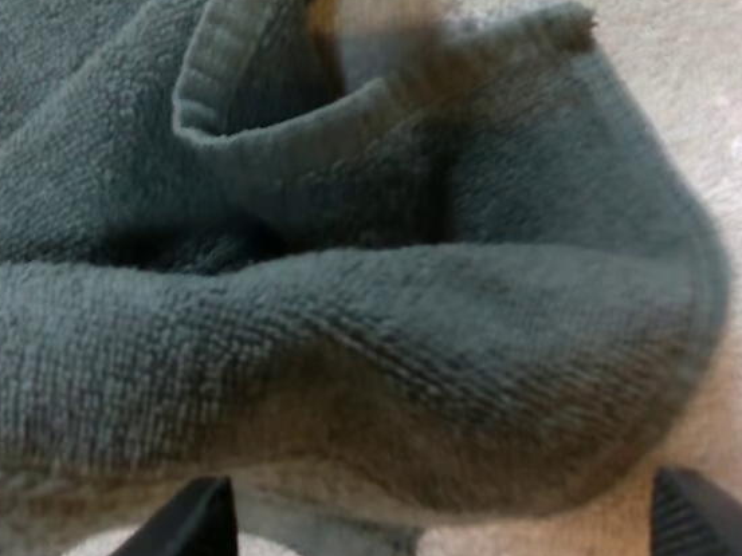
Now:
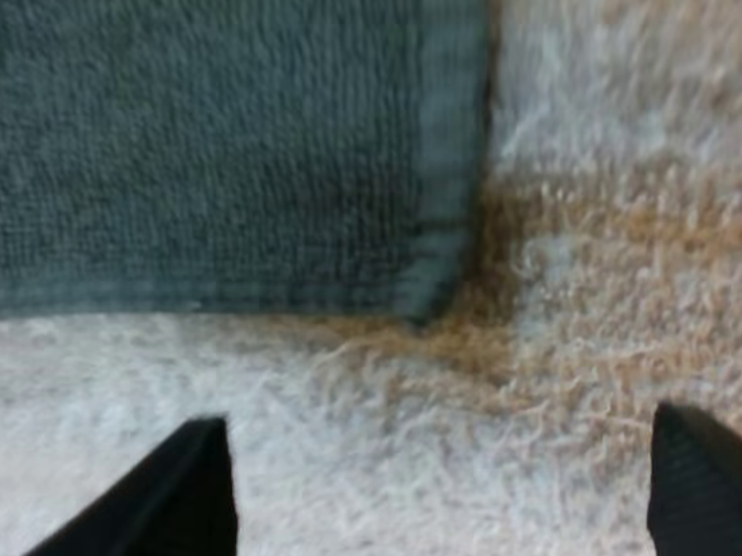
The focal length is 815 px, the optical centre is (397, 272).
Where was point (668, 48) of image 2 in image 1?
out of view
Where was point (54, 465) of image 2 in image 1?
out of view
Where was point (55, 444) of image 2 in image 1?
out of view
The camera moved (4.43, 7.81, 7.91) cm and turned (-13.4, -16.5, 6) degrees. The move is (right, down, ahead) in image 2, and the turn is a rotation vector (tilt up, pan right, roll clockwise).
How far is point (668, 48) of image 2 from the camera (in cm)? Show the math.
Same point in image 1: out of view, so can't triangulate
Estimated depth: about 13.9 cm
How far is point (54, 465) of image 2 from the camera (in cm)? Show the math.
Same point in image 1: out of view, so can't triangulate
Estimated depth: about 18.3 cm
